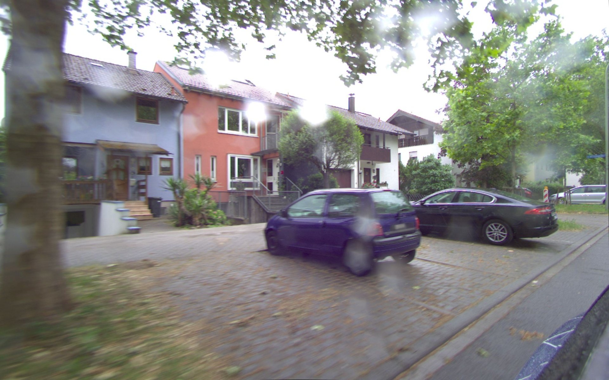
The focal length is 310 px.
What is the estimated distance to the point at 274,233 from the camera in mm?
7028

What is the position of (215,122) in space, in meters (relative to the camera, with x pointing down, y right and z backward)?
(-3.56, -4.89, -18.12)

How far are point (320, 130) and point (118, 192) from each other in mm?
10104

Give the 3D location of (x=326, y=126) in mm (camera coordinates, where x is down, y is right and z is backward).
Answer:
(-2814, 1260, -15401)

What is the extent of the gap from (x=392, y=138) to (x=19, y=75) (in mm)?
26634

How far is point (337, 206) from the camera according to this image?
234 inches

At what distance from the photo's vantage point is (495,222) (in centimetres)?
815

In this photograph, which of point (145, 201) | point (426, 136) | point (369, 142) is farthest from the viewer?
point (426, 136)

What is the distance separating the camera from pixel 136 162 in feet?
50.8

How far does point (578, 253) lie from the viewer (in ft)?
23.1

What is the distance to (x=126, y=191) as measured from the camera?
50.0ft

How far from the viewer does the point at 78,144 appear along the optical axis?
46.0 feet

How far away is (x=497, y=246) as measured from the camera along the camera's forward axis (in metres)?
7.56

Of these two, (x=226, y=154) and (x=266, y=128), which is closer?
(x=226, y=154)

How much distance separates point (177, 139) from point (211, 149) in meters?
1.89

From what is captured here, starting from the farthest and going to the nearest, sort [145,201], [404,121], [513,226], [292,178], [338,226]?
[404,121]
[292,178]
[145,201]
[513,226]
[338,226]

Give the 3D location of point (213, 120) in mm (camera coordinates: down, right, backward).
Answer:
(-3628, -4982, -18013)

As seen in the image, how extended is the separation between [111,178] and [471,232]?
13.8 m

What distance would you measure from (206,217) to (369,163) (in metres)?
16.1

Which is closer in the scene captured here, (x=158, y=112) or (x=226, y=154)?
(x=158, y=112)

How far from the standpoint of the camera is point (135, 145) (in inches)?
573

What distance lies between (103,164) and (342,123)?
11.6 m
